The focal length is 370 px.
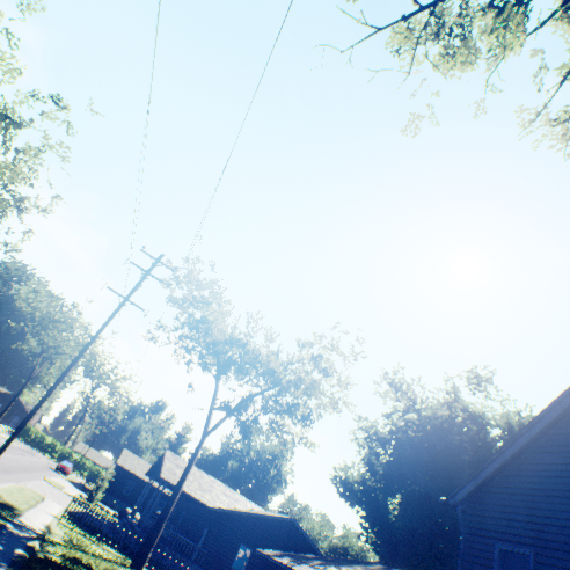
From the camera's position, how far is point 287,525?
29917 millimetres

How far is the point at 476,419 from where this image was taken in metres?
40.9

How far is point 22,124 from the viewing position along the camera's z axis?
21.1m

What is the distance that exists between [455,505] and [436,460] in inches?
1259

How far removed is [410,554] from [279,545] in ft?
45.9

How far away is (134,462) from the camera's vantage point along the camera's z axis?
173 feet

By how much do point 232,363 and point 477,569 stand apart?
1978 cm

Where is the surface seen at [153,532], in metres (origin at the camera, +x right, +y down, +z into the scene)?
(-7.38, 13.53, 20.39)

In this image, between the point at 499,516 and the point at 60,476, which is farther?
the point at 60,476

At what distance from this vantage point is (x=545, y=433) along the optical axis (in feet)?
36.3

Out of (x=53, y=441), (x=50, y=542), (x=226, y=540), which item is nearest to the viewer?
(x=50, y=542)

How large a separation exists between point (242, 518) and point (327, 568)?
584 inches

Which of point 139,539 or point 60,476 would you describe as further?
point 60,476

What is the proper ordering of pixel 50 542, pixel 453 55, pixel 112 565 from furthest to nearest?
pixel 112 565, pixel 50 542, pixel 453 55

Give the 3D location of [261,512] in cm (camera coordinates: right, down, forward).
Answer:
(-209, 1752, 2943)

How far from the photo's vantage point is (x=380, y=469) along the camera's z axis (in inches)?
1477

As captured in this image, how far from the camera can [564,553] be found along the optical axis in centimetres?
915

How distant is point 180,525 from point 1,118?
3795cm

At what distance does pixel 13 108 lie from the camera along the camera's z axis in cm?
2283

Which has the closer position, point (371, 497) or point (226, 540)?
point (226, 540)

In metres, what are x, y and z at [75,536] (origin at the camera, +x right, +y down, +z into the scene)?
(-10.63, 12.61, 18.30)

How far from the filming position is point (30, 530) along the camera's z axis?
14.2 m

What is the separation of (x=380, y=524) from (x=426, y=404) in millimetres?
12375
